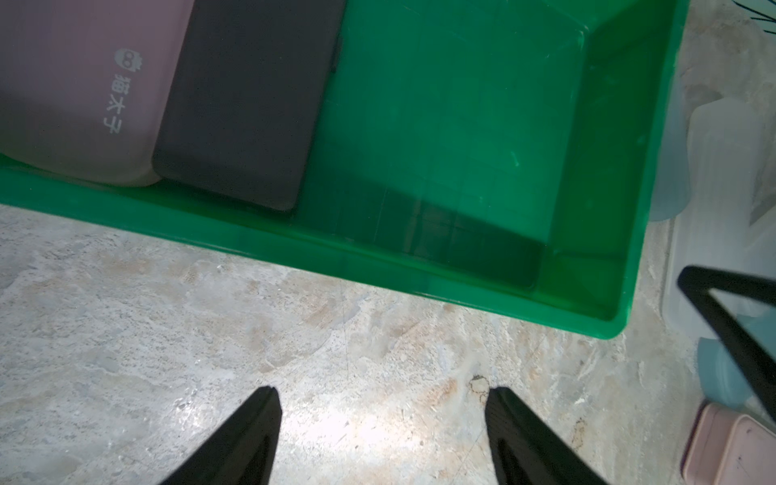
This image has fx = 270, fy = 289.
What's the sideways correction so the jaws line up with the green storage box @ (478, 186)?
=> 7.1 cm right.
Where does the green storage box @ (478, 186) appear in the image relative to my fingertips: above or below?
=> Above.
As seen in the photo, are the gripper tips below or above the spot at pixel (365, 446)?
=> Above.
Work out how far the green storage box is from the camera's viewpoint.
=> 20.4 cm.
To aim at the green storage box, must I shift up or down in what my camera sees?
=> Up.
